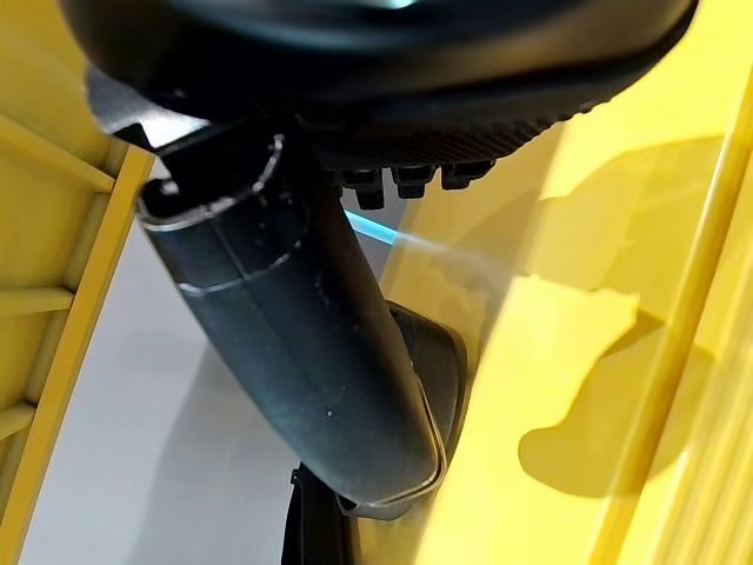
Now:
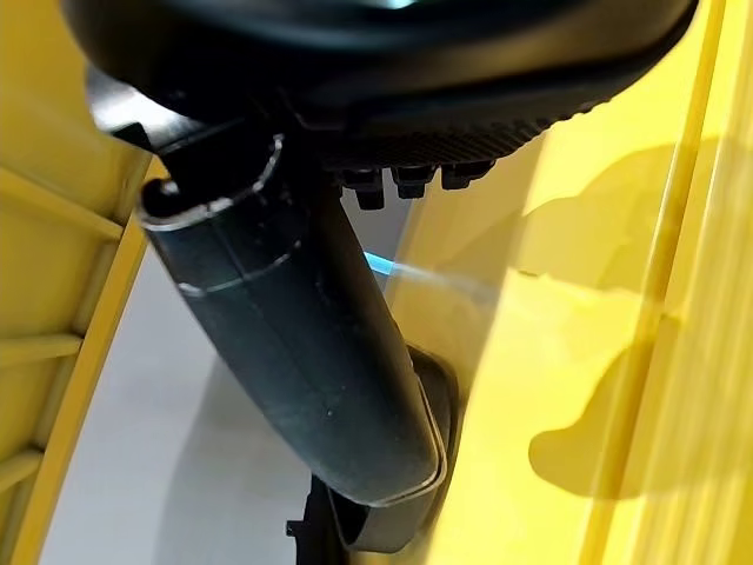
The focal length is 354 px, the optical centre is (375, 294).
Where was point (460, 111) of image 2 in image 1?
on the gripper
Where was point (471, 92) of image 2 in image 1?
on the gripper
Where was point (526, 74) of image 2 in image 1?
on the gripper
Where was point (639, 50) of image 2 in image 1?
on the gripper
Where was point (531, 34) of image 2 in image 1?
on the gripper
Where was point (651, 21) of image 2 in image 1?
on the gripper
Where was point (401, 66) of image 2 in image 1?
on the gripper
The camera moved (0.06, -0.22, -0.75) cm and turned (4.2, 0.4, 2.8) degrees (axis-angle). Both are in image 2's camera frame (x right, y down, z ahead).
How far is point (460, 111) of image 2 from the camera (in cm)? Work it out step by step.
Same point in image 1: it moves with the camera, so can't triangulate
Estimated depth ≈ 4.9 cm
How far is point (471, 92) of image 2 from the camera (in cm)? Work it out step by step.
Same point in image 1: it moves with the camera, so can't triangulate
Estimated depth ≈ 4.7 cm
